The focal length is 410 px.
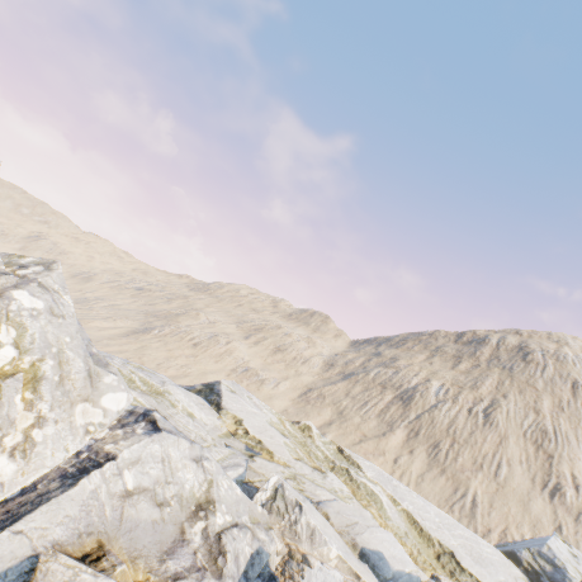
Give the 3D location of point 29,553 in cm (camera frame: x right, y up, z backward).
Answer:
(-492, -507, -837)

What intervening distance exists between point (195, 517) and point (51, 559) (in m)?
3.43

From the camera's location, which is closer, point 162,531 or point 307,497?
point 162,531

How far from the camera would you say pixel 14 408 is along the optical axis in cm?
934

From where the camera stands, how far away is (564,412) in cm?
6303

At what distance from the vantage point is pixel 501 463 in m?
52.8

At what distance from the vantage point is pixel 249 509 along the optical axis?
1254 centimetres

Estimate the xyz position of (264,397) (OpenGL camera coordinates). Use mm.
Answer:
(-4064, -18556, -70411)

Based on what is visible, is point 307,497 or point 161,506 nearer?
point 161,506

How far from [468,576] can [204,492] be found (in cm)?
1531

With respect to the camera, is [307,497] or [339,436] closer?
[307,497]

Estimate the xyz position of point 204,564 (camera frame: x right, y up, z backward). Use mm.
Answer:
(-2030, -6743, -10169)

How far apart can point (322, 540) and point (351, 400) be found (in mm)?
60215

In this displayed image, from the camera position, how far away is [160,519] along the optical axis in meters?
10.5

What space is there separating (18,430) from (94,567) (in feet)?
10.7

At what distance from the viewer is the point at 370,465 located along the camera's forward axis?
76.5 feet

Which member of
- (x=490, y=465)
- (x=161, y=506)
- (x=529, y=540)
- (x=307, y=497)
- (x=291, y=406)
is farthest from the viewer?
(x=291, y=406)

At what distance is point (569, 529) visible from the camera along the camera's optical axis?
141 feet

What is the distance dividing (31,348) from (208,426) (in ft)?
35.4

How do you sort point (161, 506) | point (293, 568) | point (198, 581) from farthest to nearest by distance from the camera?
point (293, 568), point (161, 506), point (198, 581)

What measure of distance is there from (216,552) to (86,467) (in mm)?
3795

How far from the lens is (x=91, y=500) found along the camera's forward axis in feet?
31.5

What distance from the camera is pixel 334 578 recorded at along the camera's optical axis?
11.6 meters
